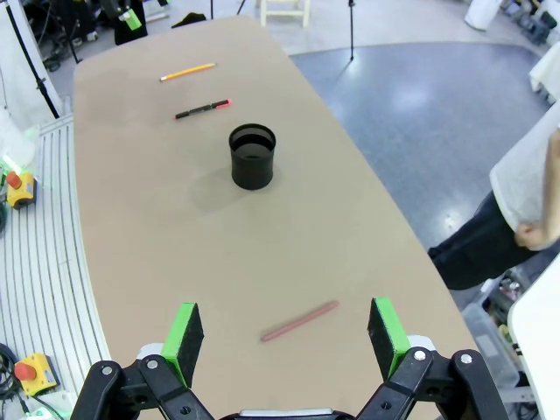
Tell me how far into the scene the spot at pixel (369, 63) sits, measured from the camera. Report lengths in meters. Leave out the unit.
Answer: 2.325
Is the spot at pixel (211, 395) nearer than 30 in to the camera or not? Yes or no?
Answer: yes
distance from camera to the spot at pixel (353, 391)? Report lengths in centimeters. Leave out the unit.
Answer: 45.4
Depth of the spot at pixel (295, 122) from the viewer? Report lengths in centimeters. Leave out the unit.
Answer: 69.6
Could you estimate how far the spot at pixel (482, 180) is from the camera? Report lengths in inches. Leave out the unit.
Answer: 74.1
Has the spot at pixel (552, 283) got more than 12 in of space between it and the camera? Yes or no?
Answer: yes
